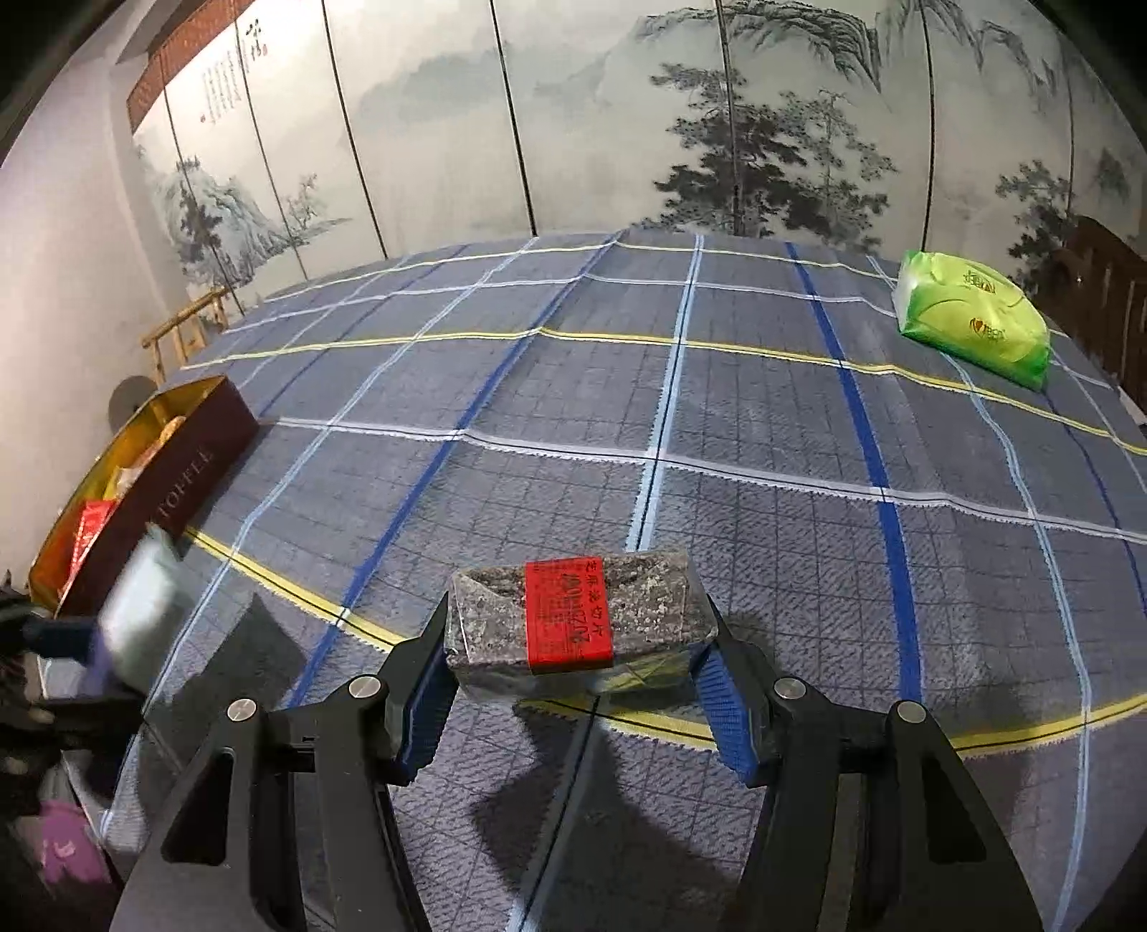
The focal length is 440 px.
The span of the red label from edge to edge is 1.8 centimetres.
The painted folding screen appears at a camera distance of 71.1 centimetres.
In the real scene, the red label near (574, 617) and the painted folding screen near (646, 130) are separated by 101.3 centimetres, point to point.
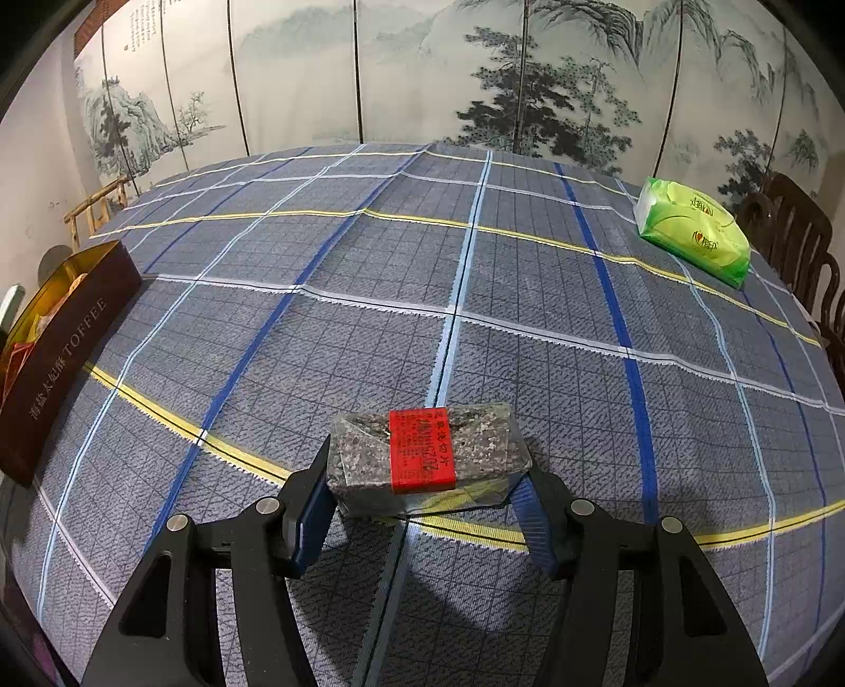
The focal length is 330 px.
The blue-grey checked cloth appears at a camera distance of 16.6 centimetres.
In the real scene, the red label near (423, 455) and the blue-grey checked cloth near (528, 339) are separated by 10.0 centimetres, point to point.
